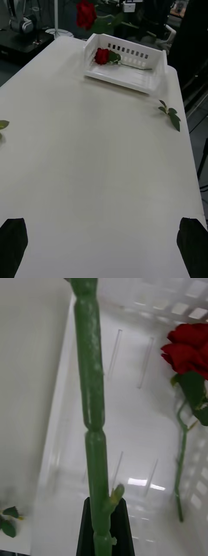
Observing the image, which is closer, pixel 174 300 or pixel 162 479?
pixel 174 300

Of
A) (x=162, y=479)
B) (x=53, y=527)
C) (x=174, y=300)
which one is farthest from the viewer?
(x=162, y=479)

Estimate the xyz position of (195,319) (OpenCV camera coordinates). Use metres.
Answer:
(0.124, -0.130, 0.222)

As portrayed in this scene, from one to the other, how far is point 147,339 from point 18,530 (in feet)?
1.323

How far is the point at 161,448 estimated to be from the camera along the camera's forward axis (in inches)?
10.89

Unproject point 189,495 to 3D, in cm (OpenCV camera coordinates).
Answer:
(14.8, 13.1, 28.5)

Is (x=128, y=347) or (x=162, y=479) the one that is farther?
(x=162, y=479)

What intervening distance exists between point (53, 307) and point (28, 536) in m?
0.399

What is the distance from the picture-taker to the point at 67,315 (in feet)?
0.800

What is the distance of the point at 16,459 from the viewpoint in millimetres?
290

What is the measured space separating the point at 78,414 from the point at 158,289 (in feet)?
0.613

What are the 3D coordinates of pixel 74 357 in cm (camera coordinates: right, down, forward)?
(-3.9, -8.5, 24.4)

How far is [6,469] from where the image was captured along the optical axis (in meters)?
0.294

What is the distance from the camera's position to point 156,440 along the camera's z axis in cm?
27.4

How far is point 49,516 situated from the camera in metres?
0.253

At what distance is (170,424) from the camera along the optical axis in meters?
0.269

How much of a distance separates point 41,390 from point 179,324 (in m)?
0.224

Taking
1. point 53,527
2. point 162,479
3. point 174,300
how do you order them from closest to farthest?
point 174,300, point 53,527, point 162,479

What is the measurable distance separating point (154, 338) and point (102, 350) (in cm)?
7.6

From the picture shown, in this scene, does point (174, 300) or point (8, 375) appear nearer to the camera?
point (174, 300)

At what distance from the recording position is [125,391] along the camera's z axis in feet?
0.851

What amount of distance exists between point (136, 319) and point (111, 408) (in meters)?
0.133

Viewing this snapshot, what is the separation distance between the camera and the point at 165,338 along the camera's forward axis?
0.799ft
